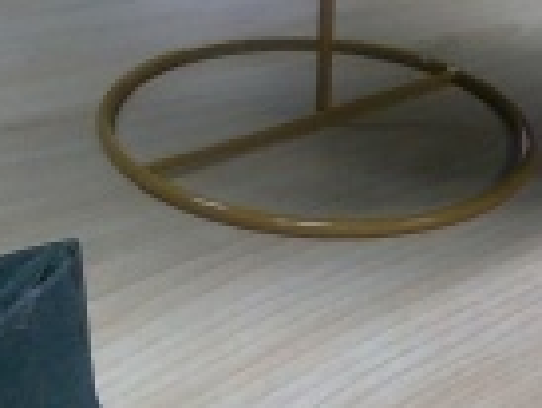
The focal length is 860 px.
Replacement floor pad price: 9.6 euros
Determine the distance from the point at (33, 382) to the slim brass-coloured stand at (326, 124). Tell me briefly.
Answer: My estimate is 24 centimeters.
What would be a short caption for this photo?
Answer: Round metal base on pale floor
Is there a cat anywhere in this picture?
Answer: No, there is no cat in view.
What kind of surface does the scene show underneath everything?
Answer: It is a pale floor with a wood-grain look.
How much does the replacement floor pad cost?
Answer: The replacement floor pad costs 9.6 euros.
